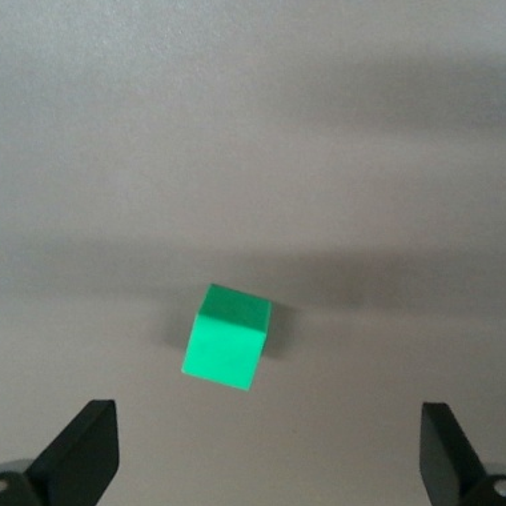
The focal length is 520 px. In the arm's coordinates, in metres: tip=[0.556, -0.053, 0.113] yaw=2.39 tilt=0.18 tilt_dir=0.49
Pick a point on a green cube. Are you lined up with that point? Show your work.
Green cube: pixel (233, 320)
Spot straight below the gripper: (297, 298)
Gap right in the picture ≈ -0.029 m
Gap up in the picture ≈ 0.000 m
Picture right, in the arm's axes = (cos(yaw), sin(yaw)) = (cos(2.39), sin(2.39)) = (-0.731, 0.683)
Picture up, in the arm's axes = (-sin(yaw), cos(yaw)) = (-0.683, -0.731)
Move = gap right · picture right + gap up · picture up = -0.029 · (-0.731, 0.683) + 0.000 · (-0.683, -0.731) = (0.021, -0.020) m
New position = tip + move = (0.556, -0.053) + (0.021, -0.020) = (0.577, -0.073) m
Distance to move = √(0.021² + (-0.020)²) = 0.029 m
Lined up (within 0.02 m)? 0.029 ≥ 0.02, so no
